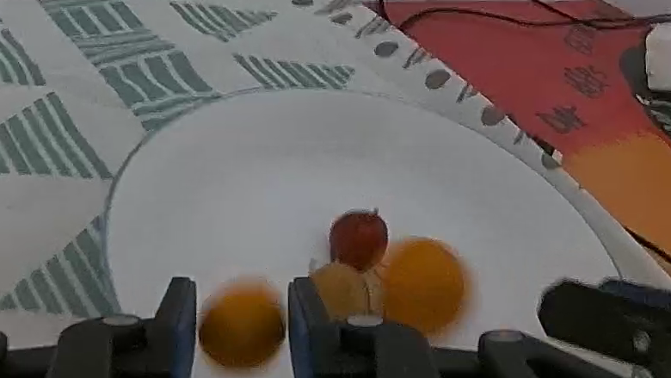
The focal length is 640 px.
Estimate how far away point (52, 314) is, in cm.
21.7
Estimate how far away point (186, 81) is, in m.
0.36
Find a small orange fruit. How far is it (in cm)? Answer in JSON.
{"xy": [242, 331], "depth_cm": 12.8}
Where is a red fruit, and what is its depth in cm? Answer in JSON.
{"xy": [360, 236], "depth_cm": 25.4}
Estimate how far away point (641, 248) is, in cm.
29.0
